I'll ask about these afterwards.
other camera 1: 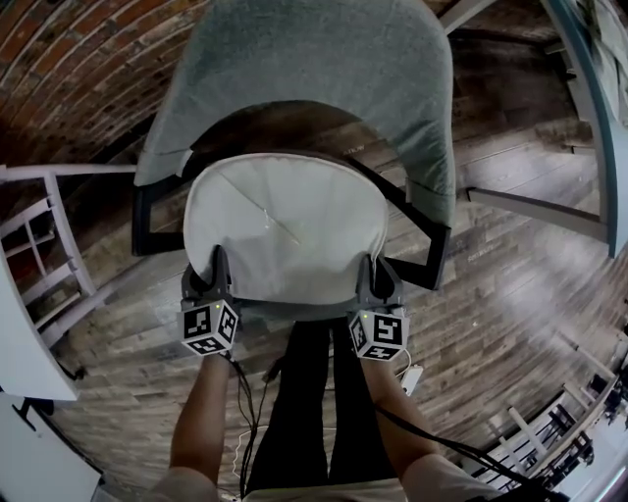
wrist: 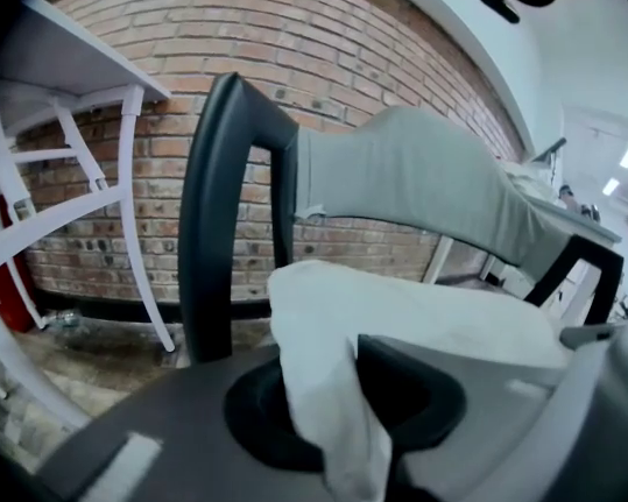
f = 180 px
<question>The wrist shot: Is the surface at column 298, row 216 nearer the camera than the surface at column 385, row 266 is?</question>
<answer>Yep</answer>
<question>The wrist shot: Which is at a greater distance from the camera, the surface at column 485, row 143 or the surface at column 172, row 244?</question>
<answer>surface at column 172, row 244</answer>
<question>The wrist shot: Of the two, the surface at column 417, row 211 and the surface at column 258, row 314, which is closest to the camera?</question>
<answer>surface at column 417, row 211</answer>
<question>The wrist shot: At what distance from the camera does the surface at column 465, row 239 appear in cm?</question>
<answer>29.8</answer>
